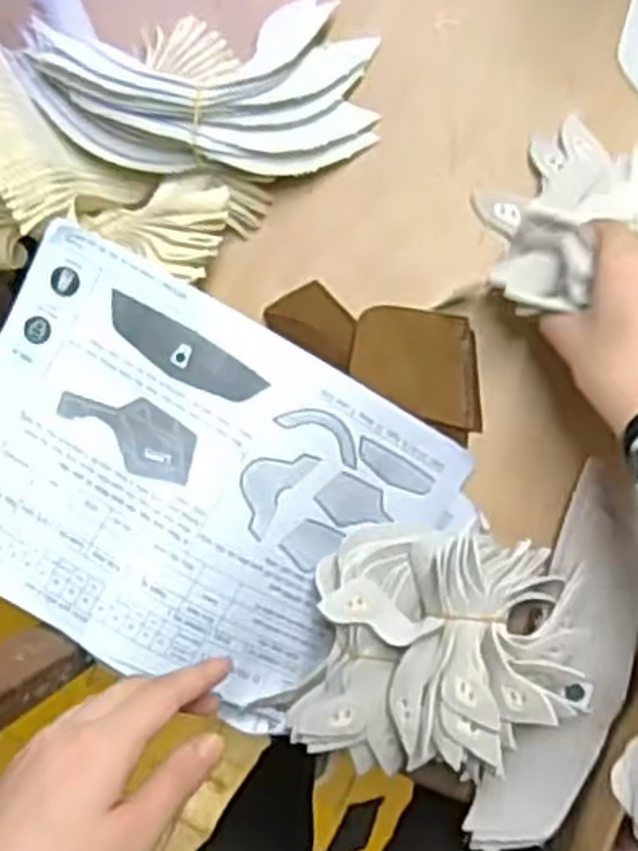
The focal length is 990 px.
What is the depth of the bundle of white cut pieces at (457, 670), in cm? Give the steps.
Edge pixels: (291, 701), (591, 701)
Actual size ≈ 17.3 cm
Size in the image = 591 − 291 = 300 px
Depth = focal length × actual size / size in the image = 990 × 17.3 / 300 = 57.1 cm
